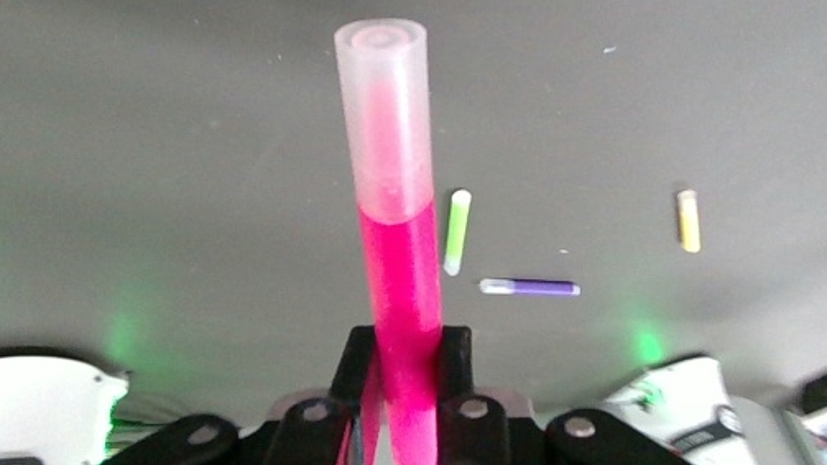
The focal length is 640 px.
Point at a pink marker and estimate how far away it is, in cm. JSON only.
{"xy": [383, 73], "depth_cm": 10.6}
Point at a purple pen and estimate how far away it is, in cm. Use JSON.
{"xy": [492, 286], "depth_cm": 68.5}
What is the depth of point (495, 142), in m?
0.493
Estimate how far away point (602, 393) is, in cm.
120.8
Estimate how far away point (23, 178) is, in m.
0.409
